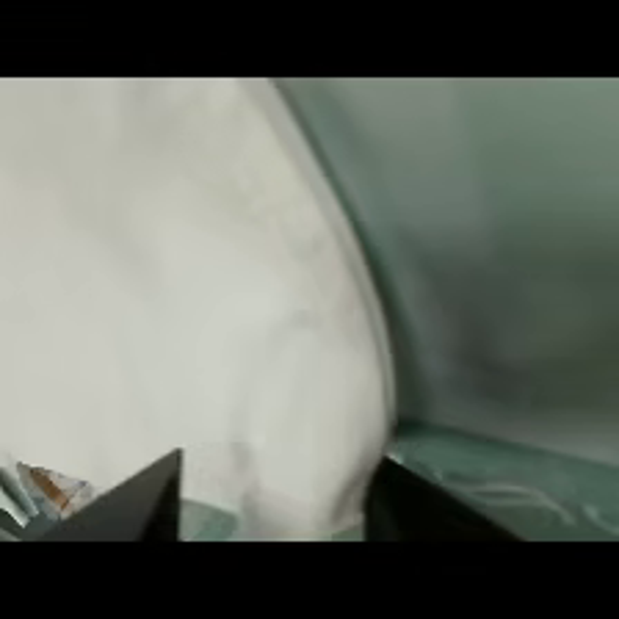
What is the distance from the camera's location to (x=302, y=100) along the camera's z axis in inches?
4.96

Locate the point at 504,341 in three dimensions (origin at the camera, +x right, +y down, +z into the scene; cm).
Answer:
(5.0, -0.1, 13.4)

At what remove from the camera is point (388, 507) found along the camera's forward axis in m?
0.16

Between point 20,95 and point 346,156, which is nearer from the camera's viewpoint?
point 346,156

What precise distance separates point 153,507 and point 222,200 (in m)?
0.08

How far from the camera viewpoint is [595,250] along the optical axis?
0.11 m

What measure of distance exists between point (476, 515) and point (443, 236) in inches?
2.54

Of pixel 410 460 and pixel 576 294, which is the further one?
pixel 410 460

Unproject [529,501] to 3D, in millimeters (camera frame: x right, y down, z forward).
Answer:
(66, 40, 160)

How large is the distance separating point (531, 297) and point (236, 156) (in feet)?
0.24

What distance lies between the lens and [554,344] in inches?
5.03

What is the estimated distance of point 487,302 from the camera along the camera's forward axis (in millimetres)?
130

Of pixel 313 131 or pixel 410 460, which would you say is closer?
pixel 313 131

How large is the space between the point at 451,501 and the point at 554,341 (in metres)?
0.05

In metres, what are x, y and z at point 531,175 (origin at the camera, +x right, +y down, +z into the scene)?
(0.045, -0.029, 0.109)

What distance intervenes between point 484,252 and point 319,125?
0.04 meters

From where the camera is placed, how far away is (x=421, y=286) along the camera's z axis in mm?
137

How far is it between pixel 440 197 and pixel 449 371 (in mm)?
45

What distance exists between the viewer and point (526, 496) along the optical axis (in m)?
0.16

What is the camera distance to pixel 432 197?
12.1cm

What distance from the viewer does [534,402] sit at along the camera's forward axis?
140 mm
